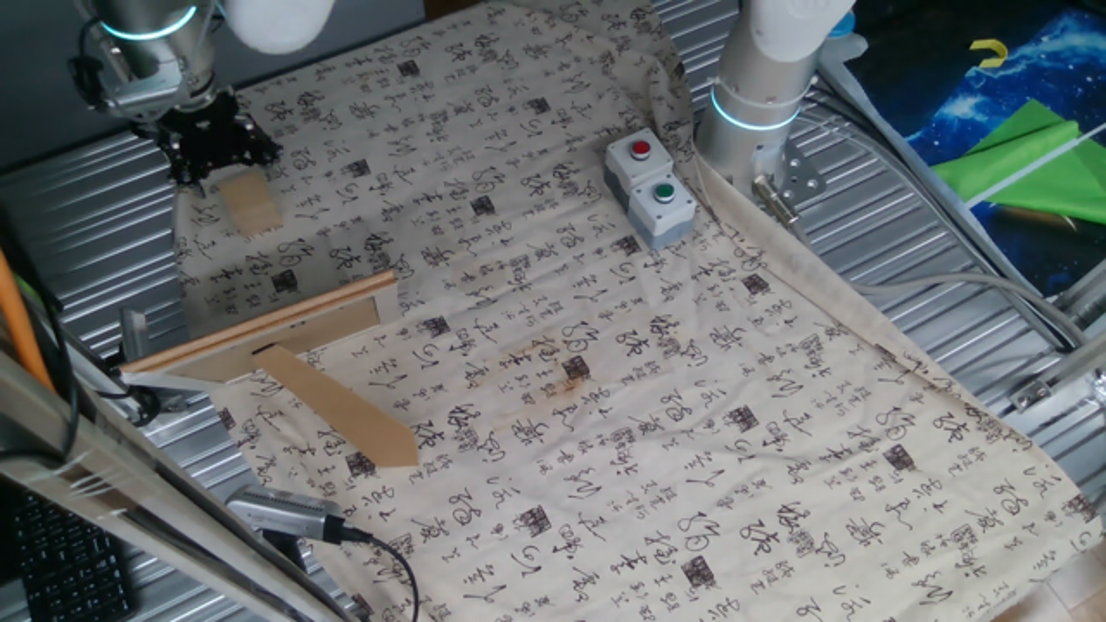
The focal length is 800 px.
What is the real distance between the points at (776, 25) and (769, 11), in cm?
2.3
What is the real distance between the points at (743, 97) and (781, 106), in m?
0.052
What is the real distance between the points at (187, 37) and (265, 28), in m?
0.154
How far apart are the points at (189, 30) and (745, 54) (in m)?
0.646
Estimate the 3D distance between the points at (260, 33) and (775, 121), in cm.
65.9
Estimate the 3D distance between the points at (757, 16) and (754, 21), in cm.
1.5
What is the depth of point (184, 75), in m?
0.882
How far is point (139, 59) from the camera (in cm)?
85.4
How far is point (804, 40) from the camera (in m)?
0.944
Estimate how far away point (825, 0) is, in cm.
89.0
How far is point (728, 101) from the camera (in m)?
1.067
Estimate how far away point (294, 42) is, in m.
0.790
